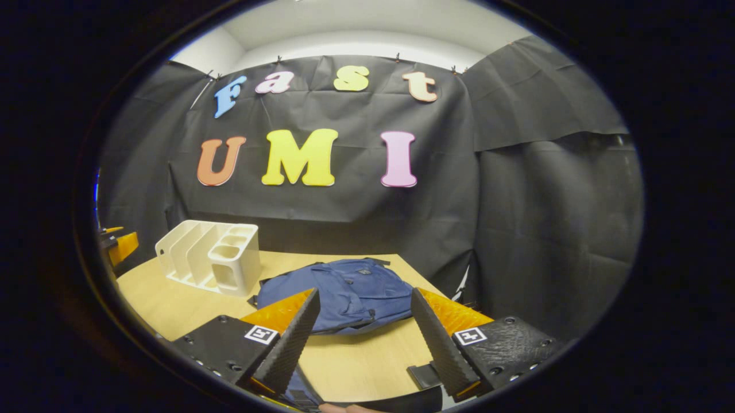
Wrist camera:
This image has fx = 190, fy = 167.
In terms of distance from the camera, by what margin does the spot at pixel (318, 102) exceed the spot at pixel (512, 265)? 23.8 cm.
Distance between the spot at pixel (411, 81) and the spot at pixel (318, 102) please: 54.6 cm.
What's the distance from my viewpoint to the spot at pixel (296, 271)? 45.1 cm.
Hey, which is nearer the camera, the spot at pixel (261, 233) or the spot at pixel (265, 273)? The spot at pixel (265, 273).
